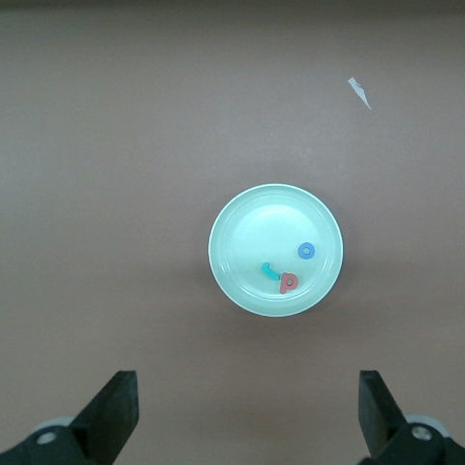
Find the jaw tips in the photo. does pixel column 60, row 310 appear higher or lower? higher
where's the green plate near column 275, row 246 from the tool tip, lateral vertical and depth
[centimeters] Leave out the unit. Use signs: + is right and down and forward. (1.3, -1.1, 41.4)
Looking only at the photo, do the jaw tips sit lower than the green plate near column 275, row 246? yes
